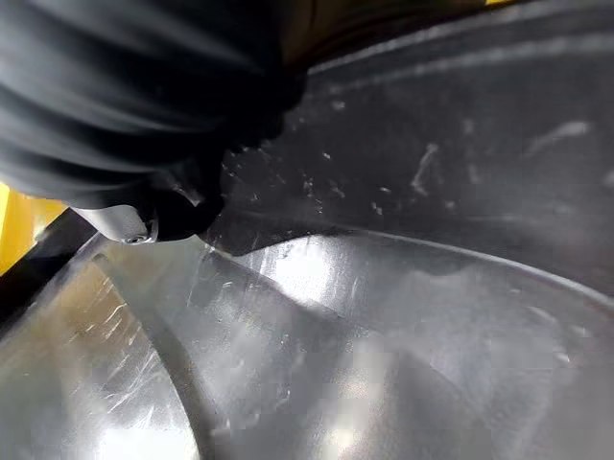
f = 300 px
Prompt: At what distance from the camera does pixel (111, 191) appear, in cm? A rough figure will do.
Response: Somewhere near 9 cm.

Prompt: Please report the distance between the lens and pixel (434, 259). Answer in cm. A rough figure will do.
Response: Approximately 9 cm.

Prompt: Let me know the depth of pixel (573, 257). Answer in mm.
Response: Somewhere near 69 mm.

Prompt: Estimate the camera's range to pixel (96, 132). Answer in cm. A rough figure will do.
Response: Approximately 6 cm.

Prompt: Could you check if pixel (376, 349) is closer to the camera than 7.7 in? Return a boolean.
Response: True

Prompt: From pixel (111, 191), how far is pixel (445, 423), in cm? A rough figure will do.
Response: 12 cm

